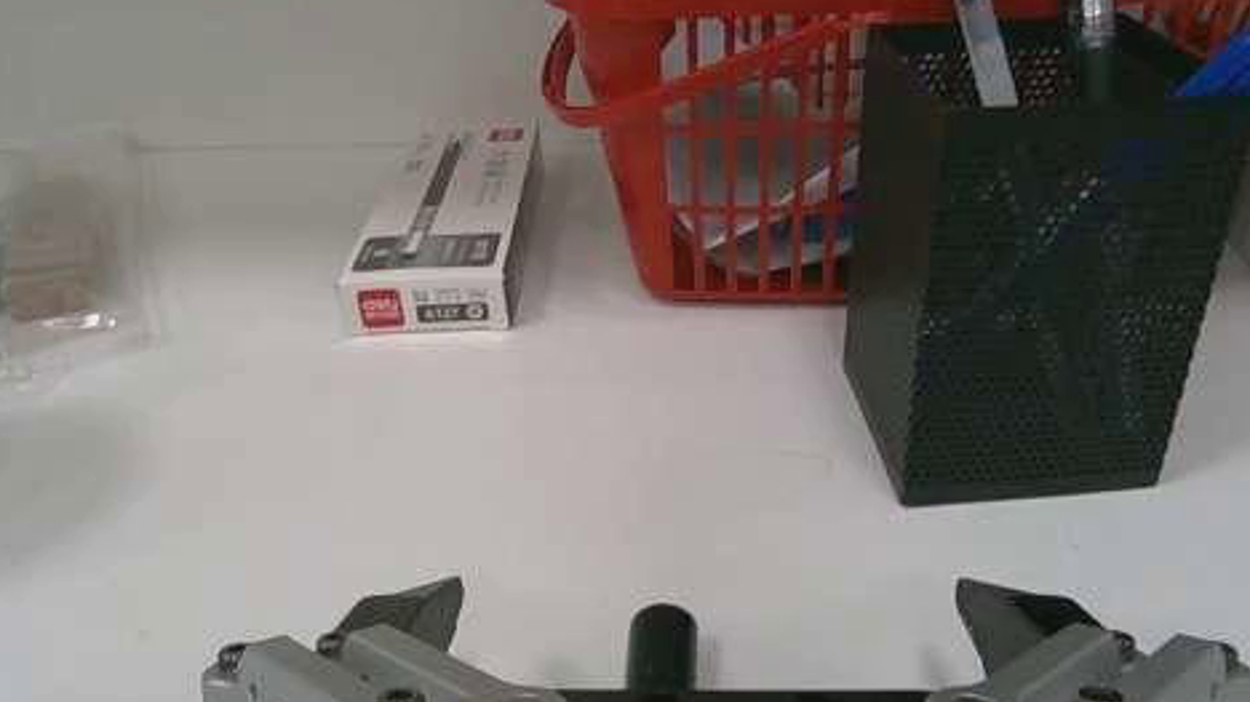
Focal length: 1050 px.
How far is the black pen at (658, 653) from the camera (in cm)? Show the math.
True span ≈ 1.5 cm
Edge pixels: (629, 653), (695, 653)
Span in pixels = 695 - 629 = 66 px
Distance from the camera = focal length * true span / span in pixels = 1050 * 1.5 / 66 = 23.9 cm
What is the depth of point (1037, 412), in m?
0.266
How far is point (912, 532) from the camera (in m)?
0.273
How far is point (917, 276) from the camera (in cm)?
25.0
